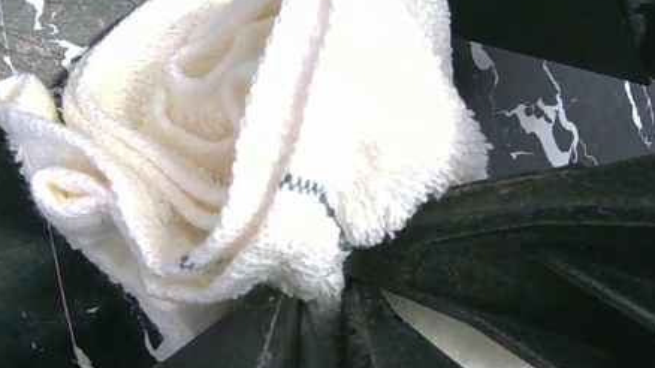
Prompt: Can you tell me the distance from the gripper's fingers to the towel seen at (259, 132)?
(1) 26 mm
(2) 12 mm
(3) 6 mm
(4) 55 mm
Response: 4

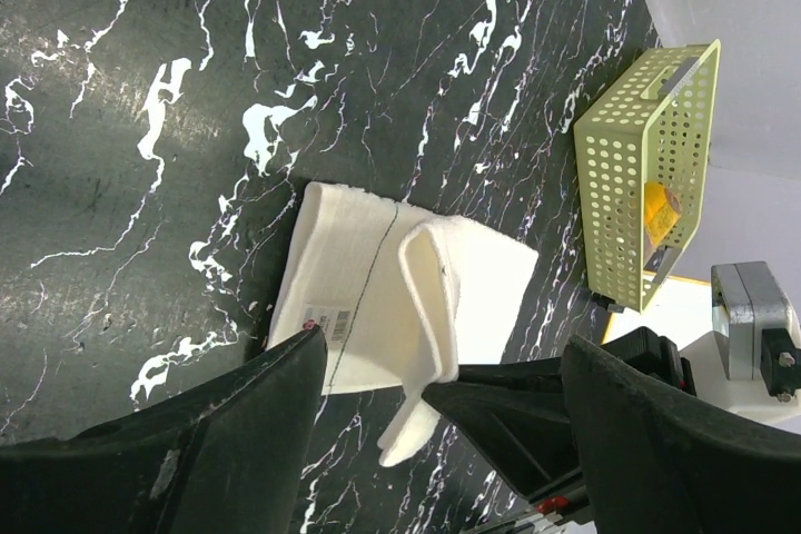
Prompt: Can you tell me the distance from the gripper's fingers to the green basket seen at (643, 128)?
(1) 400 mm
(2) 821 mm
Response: 1

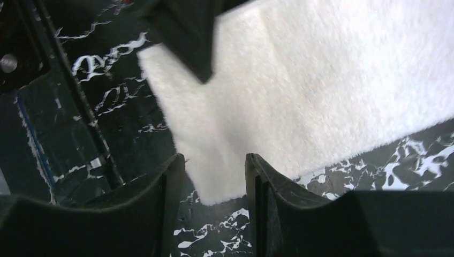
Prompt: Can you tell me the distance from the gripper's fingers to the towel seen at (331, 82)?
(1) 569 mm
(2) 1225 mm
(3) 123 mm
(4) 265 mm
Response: 3

